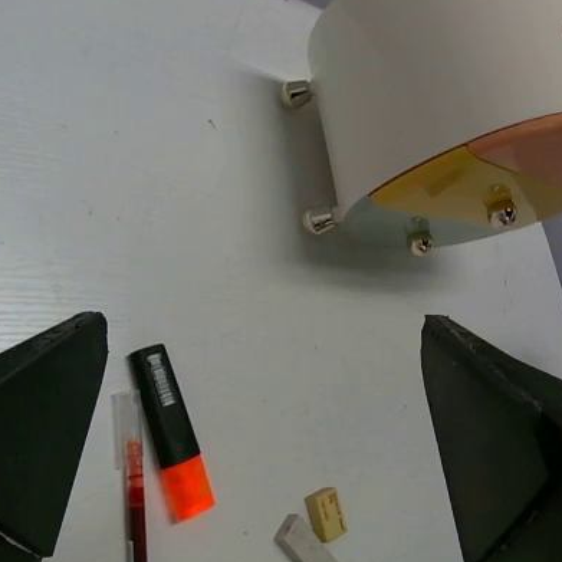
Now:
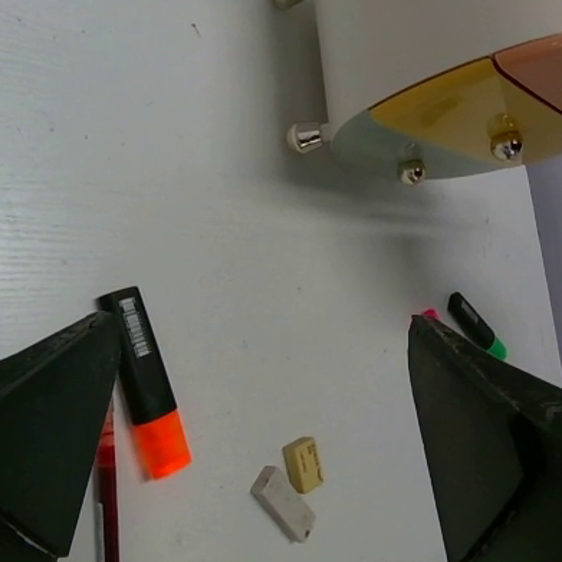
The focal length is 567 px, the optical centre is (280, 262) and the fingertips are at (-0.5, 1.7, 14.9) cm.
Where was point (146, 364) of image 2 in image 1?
[171, 412]
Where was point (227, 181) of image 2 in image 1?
[248, 258]
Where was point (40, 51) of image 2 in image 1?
[81, 150]
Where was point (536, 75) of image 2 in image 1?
[511, 156]
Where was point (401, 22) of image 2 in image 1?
[387, 115]
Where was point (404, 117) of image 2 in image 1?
[402, 198]
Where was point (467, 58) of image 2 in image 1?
[446, 144]
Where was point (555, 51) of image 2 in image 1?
[523, 133]
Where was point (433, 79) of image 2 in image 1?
[420, 166]
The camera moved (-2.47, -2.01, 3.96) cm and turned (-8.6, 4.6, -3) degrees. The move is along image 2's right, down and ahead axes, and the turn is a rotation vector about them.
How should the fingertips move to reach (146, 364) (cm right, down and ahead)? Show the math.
Match in image 1: (171, 412)
Lens distortion: small
With the camera's turn undone = (171, 412) rotated by (8.6, -4.6, 3) degrees = (121, 319)
Shift in y = 319 − 364 = -45 px
Pixels from centre = 319 − 262 = 57 px
Depth = (focal length × move down − pixels from centre × move ahead) ÷ shift = (567 × (-2.01) − 57 × 3.96) ÷ (-45) = (-1139.67 − 225.72) ÷ (-45) = -1365.39 ÷ (-45) = 30.3 cm
Right of the camera = (x − centre x) × depth ÷ focal length = (146 − 280) × 30.3 ÷ 567 = -7.2 cm
Down from the camera = (y − centre y) × depth ÷ focal length = (364 − 262) × 30.3 ÷ 567 = 5.5 cm
From the fingertips = (right, down, depth) − fingertips = (-7.2, 5.5, 30.3) − (-0.5, 1.7, 14.9) = (-6.7, 3.8, 15.4) cm
If I closed now, would that point be between the fingertips? no
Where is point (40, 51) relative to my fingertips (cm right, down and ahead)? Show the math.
Match in image 1: (81, 150)
Lens distortion: small
With the camera's turn undone = (81, 150) rotated by (8.6, -4.6, 3) degrees = (27, 40)
Shift in x = 27 − 40 = -13 px
Pixels from centre = 27 − 280 = -253 px
Depth = (focal length × move right − pixels from centre × move ahead) ÷ shift = (567 × (-2.47) − (-253) × 3.96) ÷ (-13) = (-1400.49 − (-1001.88)) ÷ (-13) = -398.61 ÷ (-13) = 30.7 cm
Right of the camera ≈ -13.2 cm
Down from the camera ≈ -11.7 cm
From the fingertips = (right, down, depth) − fingertips = (-13.2, -11.7, 30.7) − (-0.5, 1.7, 14.9) = (-12.7, -13.4, 15.8) cm
If I closed now, would that point be between the fingertips? no
